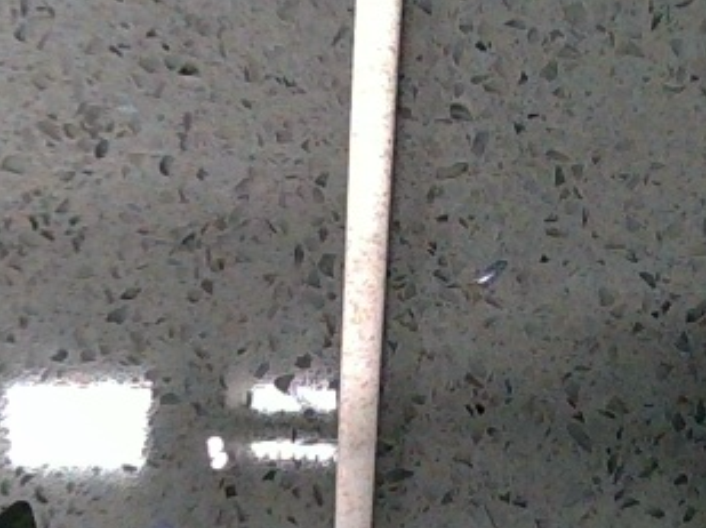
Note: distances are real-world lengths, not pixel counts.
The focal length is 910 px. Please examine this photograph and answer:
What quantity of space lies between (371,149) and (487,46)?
2.2cm

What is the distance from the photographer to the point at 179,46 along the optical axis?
0.448 feet

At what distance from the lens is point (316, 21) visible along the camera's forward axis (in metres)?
0.135

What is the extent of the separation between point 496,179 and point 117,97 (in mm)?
58

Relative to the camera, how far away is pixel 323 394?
14.0cm

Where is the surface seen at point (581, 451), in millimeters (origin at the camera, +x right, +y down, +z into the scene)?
(35, 29, 139)

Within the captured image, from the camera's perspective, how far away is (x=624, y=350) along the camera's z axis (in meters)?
0.138

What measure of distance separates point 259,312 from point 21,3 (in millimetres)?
59

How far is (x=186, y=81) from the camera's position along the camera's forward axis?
0.449 ft

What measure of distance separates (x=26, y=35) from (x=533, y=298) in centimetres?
8.6

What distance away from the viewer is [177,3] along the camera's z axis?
0.446 ft

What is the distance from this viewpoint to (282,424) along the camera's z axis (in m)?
0.141

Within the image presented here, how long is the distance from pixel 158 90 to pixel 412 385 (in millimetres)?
59

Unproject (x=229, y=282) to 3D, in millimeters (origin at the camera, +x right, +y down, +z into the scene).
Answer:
(-19, 3, 139)

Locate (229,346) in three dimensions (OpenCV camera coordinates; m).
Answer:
(-0.019, 0.013, 0.140)

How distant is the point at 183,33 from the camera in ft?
0.448

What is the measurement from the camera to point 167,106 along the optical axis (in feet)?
0.451
